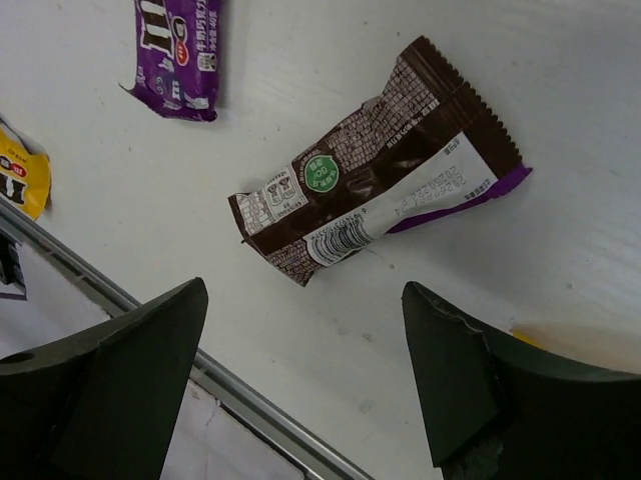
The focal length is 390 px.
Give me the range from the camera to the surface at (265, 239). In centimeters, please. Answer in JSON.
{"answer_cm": 19.2}
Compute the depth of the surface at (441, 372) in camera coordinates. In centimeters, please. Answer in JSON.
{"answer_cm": 10.3}
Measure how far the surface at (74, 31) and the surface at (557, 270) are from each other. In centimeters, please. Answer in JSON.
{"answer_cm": 29.0}
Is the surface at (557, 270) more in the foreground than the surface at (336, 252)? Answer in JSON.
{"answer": true}
